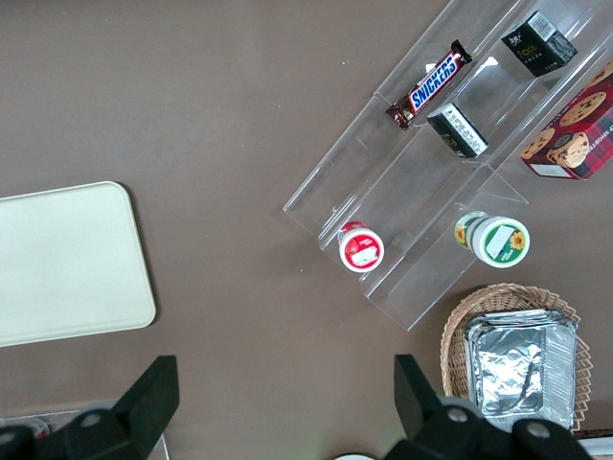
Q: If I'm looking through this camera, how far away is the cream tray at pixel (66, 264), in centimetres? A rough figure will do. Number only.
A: 64
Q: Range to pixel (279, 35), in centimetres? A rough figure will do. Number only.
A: 57
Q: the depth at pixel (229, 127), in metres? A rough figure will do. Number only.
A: 0.60
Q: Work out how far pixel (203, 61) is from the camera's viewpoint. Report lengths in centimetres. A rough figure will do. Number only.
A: 58
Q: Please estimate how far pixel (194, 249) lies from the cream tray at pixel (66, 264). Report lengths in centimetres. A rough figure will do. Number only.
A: 22
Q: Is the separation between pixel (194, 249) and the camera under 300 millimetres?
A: no
